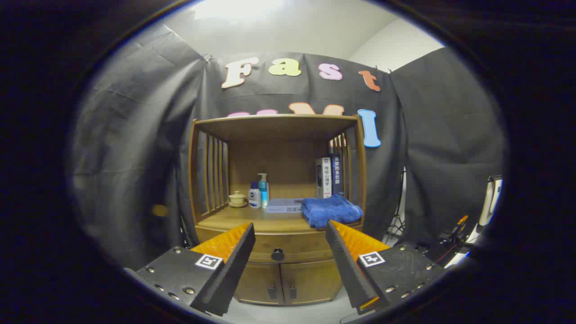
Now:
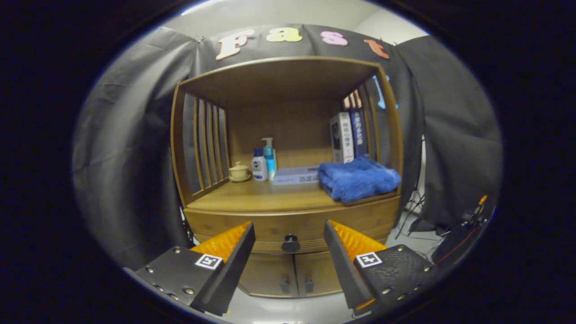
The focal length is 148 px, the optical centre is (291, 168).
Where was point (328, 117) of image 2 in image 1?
[315, 157]
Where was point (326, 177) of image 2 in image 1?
[306, 209]
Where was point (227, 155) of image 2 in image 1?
[227, 183]
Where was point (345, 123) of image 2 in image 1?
[326, 167]
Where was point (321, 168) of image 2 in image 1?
[304, 202]
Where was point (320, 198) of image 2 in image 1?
[301, 224]
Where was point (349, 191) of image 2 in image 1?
[321, 221]
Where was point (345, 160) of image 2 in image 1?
[325, 196]
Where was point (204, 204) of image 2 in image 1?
[211, 223]
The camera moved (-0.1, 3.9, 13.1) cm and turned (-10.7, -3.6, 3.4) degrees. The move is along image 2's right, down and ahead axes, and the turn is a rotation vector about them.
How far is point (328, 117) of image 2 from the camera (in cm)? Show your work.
Match in image 1: (315, 157)
Lens distortion: too large to triangulate
Depth by eye ≈ 60.8 cm
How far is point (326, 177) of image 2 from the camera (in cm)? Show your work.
Match in image 1: (306, 209)
Lens distortion: too large to triangulate
Depth by eye ≈ 36.2 cm
